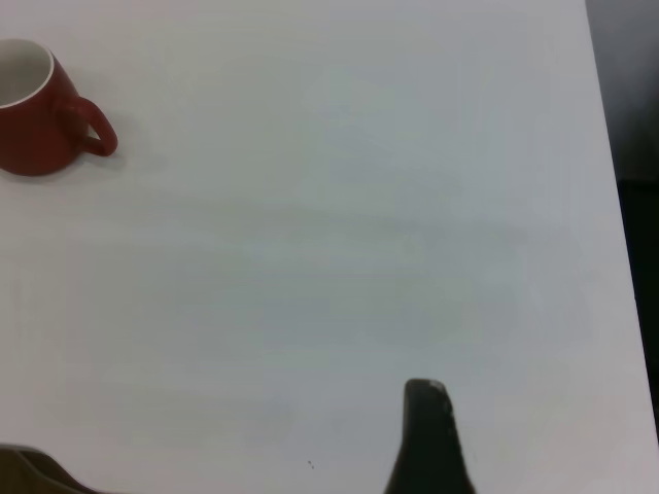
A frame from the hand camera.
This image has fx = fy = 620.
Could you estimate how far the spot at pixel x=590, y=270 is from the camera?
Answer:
About 51.7 cm
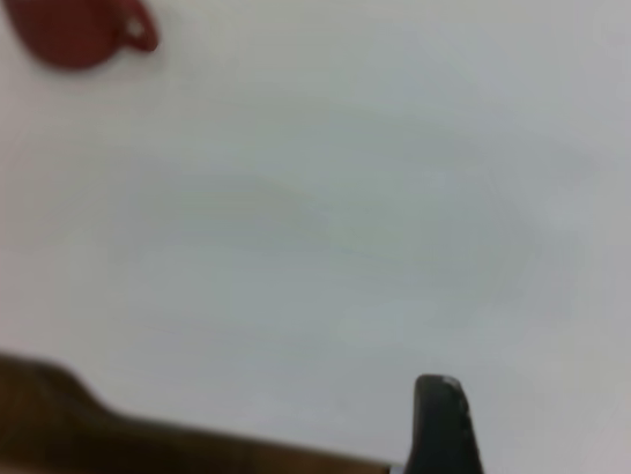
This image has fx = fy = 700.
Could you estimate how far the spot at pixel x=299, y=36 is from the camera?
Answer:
About 58.7 cm
